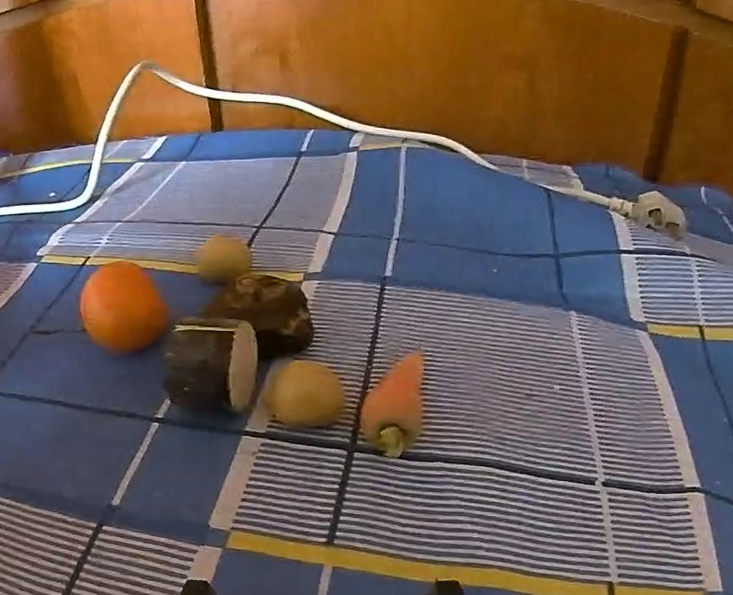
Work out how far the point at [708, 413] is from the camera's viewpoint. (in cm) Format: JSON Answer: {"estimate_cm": 22.4}
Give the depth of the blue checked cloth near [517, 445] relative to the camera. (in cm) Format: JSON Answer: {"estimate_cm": 20.4}
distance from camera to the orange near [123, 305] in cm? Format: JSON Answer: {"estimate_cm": 22.6}
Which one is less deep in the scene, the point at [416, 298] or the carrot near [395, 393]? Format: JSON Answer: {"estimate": "carrot near [395, 393]"}
